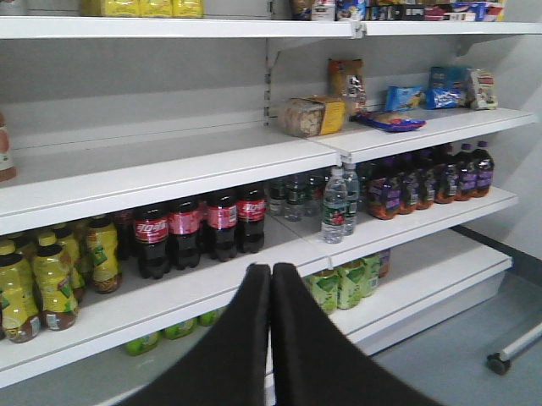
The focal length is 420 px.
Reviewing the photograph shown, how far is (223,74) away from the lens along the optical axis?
1168 mm

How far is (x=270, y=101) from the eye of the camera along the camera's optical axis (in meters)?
1.272

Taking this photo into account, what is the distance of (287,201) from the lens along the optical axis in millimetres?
1325

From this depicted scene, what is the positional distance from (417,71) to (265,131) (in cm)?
73.8

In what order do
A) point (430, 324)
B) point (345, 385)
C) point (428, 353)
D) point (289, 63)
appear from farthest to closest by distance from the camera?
point (430, 324)
point (428, 353)
point (289, 63)
point (345, 385)

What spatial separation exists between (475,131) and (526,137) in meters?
0.581

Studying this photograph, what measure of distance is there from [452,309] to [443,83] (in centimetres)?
84.4

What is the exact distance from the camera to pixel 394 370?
131.6 cm

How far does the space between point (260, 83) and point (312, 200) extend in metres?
0.403

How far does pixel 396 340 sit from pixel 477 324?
1.138 feet

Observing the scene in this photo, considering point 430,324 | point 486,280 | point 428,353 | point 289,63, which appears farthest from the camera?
point 486,280

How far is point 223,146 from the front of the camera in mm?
1058

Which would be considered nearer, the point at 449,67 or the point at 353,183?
the point at 353,183

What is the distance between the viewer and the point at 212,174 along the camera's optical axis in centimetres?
87.1

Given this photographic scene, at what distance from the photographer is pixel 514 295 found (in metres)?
1.701

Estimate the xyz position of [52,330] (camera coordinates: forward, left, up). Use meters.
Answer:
(0.853, 0.438, -0.283)

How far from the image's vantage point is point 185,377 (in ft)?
0.213

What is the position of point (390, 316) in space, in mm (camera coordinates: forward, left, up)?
(1314, -378, -395)

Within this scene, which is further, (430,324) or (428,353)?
(430,324)

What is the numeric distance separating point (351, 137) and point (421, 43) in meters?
0.638

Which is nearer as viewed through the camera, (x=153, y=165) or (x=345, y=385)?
(x=345, y=385)

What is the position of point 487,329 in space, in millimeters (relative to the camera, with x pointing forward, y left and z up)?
(1505, -776, -496)

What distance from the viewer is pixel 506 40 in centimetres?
168.3
